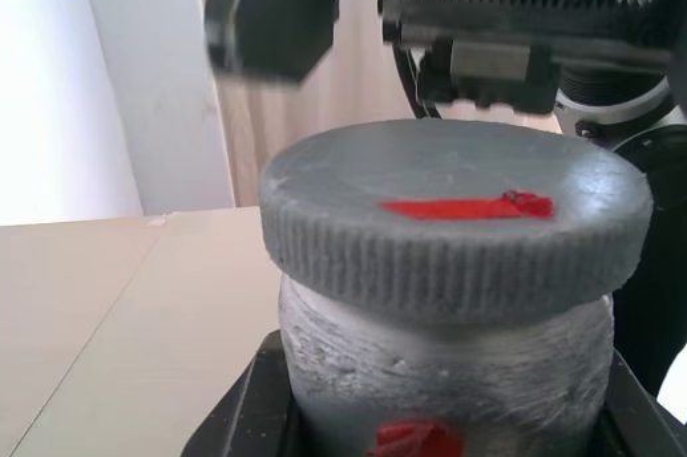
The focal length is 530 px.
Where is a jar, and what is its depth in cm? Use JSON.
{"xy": [445, 432], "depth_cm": 5.8}
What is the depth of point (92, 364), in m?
0.383
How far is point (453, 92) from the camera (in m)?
0.111
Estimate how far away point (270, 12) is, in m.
0.080
